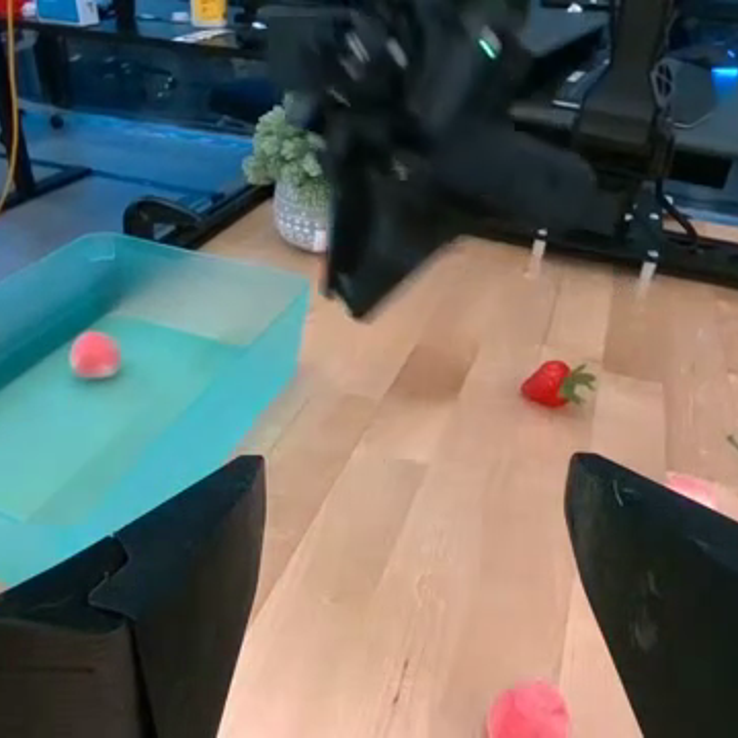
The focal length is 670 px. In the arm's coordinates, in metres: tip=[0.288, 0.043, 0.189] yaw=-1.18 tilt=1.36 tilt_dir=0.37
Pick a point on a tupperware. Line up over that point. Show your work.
Tupperware: at (5, 472)
Where the gripper would land: below the image
Offset right in the image ≈ -0.199 m
Offset up in the image ≈ 0.211 m
Image right, in the arm's axes = (cos(yaw), sin(yaw)) = (cos(-1.18), sin(-1.18)) = (0.381, -0.925)
Image up, in the arm's axes = (-sin(yaw), cos(yaw)) = (0.925, 0.381)
Move = offset right · image right + offset up · image up = -0.199 · (0.381, -0.925) + 0.211 · (0.925, 0.381) = (0.119, 0.264) m
Goal = tip + move = (0.288, 0.043) + (0.119, 0.264) = (0.407, 0.307) m
Distance to move = √(0.119² + 0.264²) = 0.290 m
Lined up before the move (within 0.02 m)? 0.290 ≥ 0.02, so no
